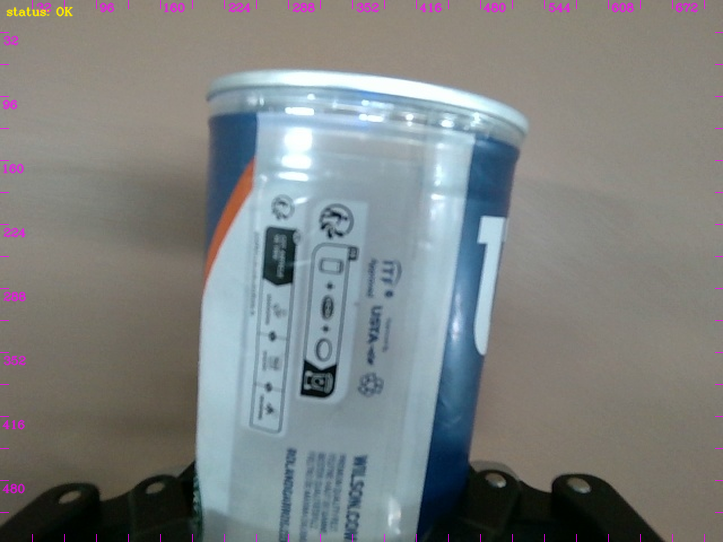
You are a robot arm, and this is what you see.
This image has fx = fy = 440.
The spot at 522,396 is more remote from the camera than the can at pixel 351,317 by 11 centimetres.
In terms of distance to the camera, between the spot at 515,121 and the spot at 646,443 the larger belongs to the spot at 646,443.
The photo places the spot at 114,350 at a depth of 20 centimetres.
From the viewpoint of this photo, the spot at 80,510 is 10 centimetres away.
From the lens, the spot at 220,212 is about 9 centimetres away.
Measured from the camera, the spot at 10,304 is 20 centimetres away.
